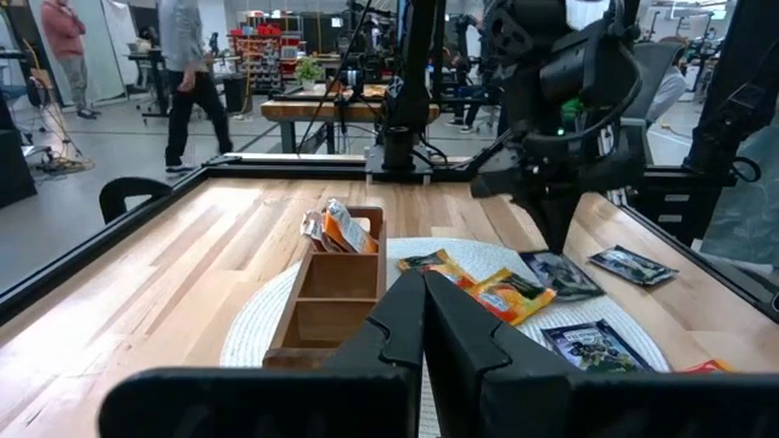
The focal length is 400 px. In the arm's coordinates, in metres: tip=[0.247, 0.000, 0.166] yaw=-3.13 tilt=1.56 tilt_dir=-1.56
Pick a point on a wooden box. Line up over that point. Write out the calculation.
Wooden box: at (338, 286)
Where the gripper would land: below the picture
Error right in the picture ~ -0.063 m
Error up in the picture ~ 0.239 m
Picture right, in the arm's axes = (cos(yaw), sin(yaw)) = (cos(-3.13), sin(-3.13)) = (-1.000, -0.012)
Picture up, in the arm's axes = (-sin(yaw), cos(yaw)) = (0.012, -1.000)
Move = error right * picture right + error up * picture up = -0.063 * (-1.000, -0.012) + 0.239 * (0.012, -1.000) = (0.066, -0.238) m
Target = tip + move = (0.247, 0.000) + (0.066, -0.238) = (0.313, -0.238) m
Length of the move = sqrt(0.066**2 + (-0.238)**2) = 0.247 m
Already lined up (within 0.02 m)? 0.247 >= 0.02, so no
